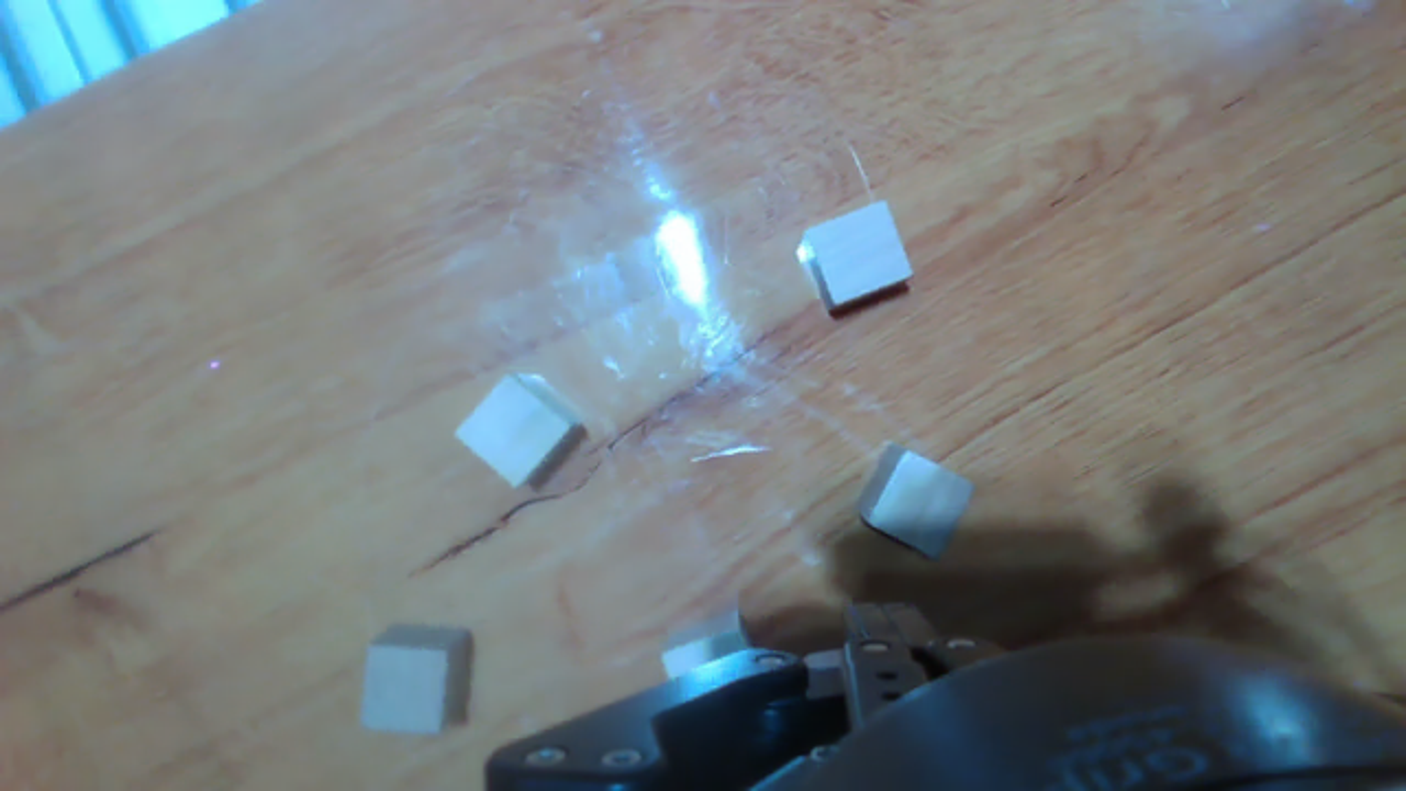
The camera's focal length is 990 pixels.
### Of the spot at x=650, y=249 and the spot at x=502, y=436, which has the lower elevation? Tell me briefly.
The spot at x=650, y=249 is lower.

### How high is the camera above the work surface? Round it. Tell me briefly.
The camera is at 38 centimeters.

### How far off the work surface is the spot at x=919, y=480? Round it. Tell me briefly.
Its height is 3 centimeters.

